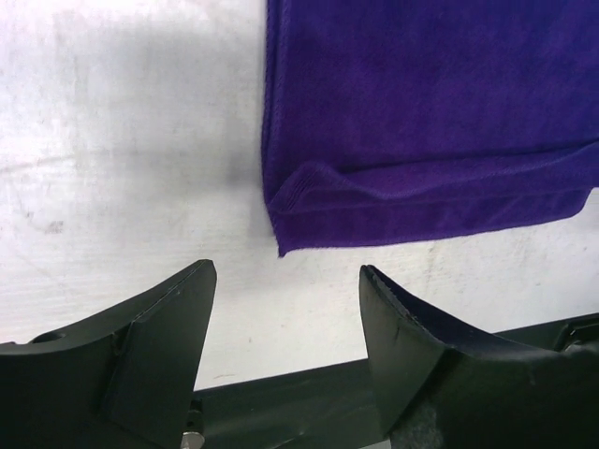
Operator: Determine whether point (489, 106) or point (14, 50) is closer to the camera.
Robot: Point (14, 50).
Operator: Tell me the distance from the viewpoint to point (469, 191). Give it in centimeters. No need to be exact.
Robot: ~26 centimetres.
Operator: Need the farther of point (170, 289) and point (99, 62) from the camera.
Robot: Point (99, 62).
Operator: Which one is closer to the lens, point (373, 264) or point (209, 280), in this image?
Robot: Point (209, 280).
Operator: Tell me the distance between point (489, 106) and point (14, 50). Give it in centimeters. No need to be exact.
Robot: ~25 centimetres.
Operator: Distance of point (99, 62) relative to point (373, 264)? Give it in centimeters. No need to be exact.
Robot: ~21 centimetres.
